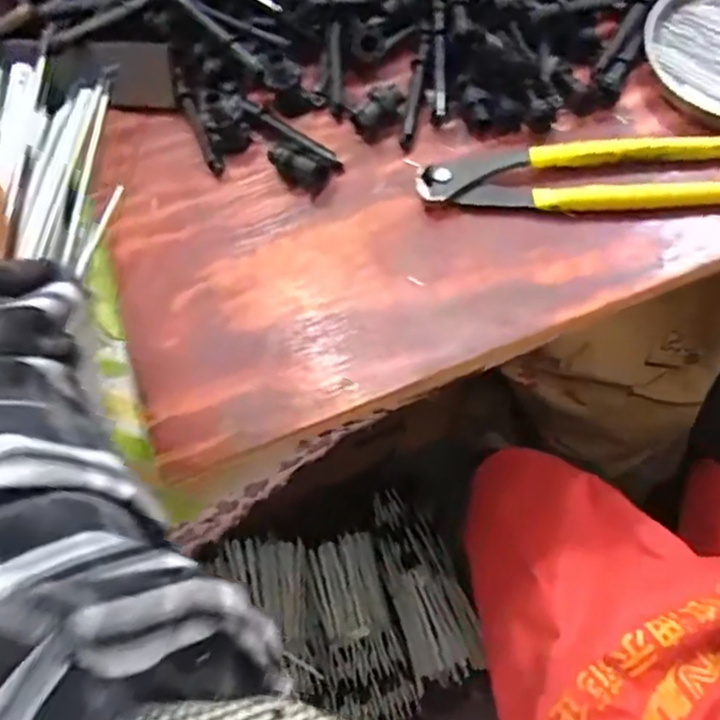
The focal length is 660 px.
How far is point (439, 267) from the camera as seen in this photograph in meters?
0.400

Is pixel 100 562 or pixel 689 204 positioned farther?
pixel 689 204

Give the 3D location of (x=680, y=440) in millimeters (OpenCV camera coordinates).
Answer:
(488, 122, 915)

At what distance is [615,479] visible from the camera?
3.178 feet

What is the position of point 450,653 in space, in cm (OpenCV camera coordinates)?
(14.1, 42.6, 93.0)

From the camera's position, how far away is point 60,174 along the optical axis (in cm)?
48.9

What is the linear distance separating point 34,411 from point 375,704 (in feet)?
2.642

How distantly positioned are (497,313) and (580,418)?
0.638 metres

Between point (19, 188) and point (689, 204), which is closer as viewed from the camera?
point (689, 204)

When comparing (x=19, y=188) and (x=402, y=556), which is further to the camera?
(x=402, y=556)

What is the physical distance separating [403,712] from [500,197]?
77.3cm

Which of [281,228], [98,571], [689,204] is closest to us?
[98,571]

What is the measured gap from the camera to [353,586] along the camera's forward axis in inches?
37.66

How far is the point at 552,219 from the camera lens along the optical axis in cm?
40.2

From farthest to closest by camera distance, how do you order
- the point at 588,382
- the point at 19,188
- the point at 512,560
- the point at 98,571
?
the point at 588,382 → the point at 512,560 → the point at 19,188 → the point at 98,571

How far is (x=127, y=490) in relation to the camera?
25.5 centimetres

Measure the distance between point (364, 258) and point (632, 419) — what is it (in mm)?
673

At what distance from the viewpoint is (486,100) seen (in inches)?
16.86

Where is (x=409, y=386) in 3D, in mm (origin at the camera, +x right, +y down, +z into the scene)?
(33, 16, 381)

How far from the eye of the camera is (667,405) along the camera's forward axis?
0.907m

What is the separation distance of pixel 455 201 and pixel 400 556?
682 millimetres

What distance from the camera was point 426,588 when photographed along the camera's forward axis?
0.960 meters

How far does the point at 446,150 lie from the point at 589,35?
5.21 inches
